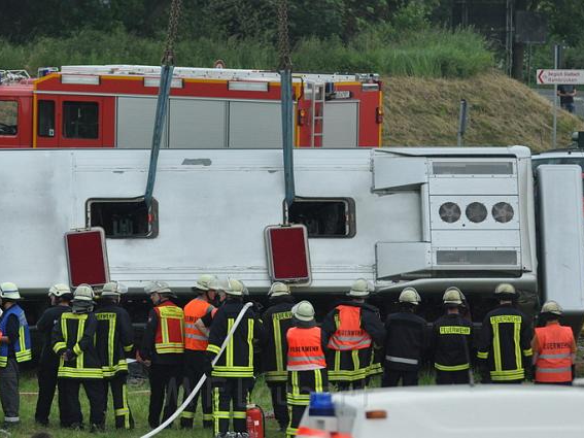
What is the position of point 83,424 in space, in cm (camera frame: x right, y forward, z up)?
(-210, 1377, -206)

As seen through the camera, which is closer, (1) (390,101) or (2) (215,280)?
(2) (215,280)

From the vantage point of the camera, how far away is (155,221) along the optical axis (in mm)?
16162

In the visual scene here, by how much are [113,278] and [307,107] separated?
698 cm

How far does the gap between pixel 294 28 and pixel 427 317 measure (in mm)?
29726

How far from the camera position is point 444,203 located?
16032 millimetres

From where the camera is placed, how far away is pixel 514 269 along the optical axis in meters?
16.0

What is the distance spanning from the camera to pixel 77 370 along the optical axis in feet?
43.8

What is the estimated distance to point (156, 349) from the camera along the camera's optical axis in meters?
13.8

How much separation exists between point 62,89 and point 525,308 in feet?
33.4

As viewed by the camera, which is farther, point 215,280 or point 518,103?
point 518,103

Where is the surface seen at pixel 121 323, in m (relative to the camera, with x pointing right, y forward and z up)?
(-1.69, 13.52, -1.03)

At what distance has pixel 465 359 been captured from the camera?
13460 millimetres

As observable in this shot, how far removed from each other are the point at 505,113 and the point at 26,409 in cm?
2842

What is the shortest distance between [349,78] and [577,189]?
8010 mm

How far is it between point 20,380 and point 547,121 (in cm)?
2795

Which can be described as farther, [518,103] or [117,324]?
[518,103]

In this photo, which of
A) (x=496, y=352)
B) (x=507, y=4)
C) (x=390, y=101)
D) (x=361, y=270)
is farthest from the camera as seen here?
(x=507, y=4)

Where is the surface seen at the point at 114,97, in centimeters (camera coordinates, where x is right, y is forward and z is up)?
(-293, 2261, 201)

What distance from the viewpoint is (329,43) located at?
4368 centimetres

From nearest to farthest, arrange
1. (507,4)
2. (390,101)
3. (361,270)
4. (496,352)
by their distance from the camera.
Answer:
(496,352)
(361,270)
(390,101)
(507,4)

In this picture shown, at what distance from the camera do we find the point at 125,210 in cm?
1658

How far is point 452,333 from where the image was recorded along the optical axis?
1343cm
